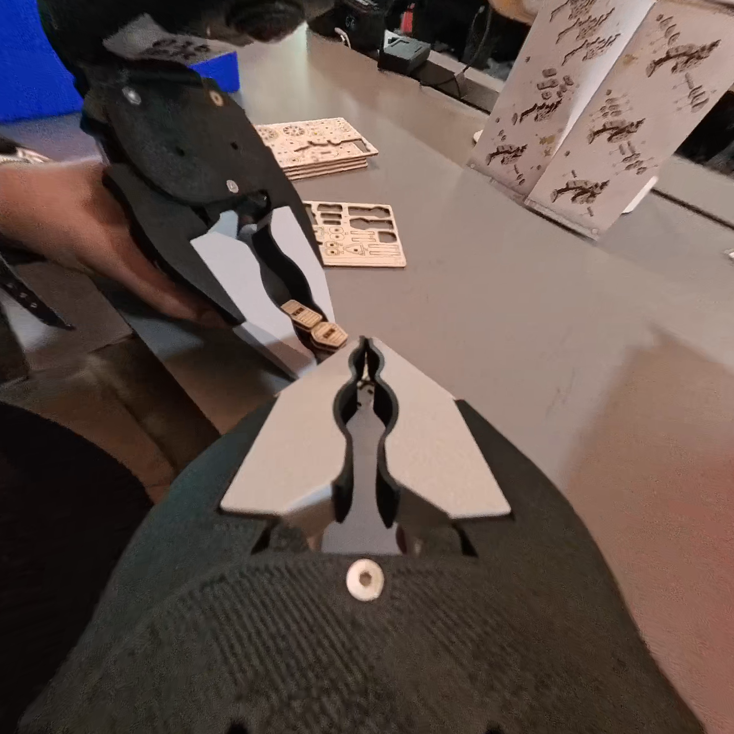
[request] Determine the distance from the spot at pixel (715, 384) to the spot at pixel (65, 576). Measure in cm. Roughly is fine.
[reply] 42 cm.
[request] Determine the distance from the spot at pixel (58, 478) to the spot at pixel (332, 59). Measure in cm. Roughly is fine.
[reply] 70 cm.
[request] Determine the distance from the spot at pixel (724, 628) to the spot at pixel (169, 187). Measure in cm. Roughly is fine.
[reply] 33 cm.
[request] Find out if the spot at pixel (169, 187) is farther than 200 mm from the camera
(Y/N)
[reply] N.
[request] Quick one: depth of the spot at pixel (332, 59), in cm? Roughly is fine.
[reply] 53 cm.
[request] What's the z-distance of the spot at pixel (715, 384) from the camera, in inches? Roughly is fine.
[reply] 10 in.
